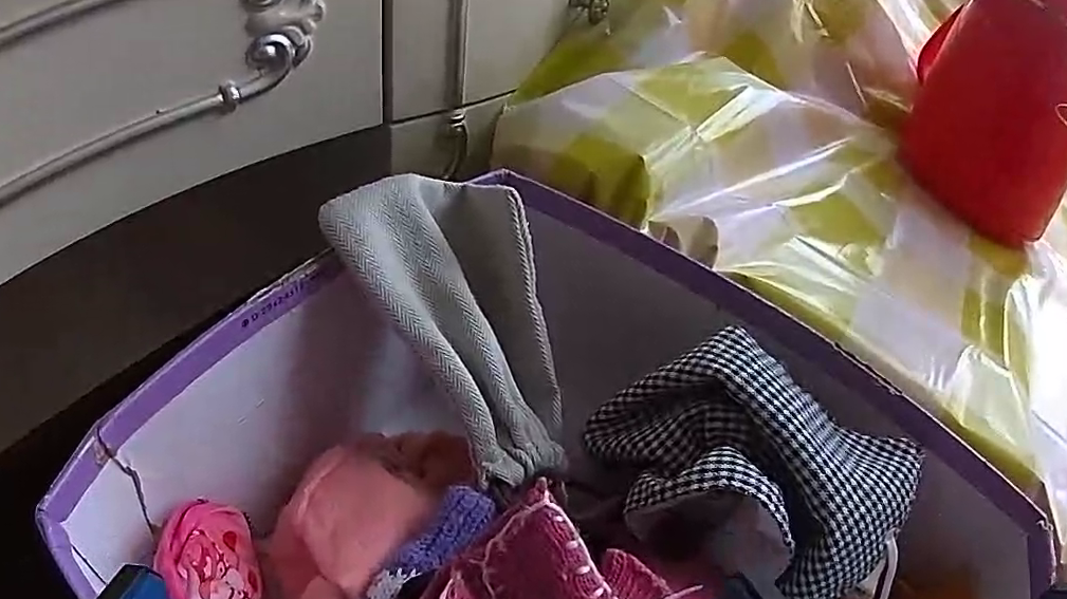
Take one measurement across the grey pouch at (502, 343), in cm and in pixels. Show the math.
Actual size: about 12.7 cm
Opposite edges: (395, 176), (562, 436)
Size in the image = sqrt((562 - 395)^2 + (436 - 176)^2) = 309 px
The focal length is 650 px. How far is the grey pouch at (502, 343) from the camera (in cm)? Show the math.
Distance = focal length * actual size / size in the image = 650 * 12.7 / 309 = 26.7 cm
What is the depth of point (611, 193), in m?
0.28
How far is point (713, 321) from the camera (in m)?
0.26
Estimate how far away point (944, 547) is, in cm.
21.8
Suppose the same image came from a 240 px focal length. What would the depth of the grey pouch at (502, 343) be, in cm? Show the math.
Distance = focal length * actual size / size in the image = 240 * 12.7 / 309 = 9.9 cm
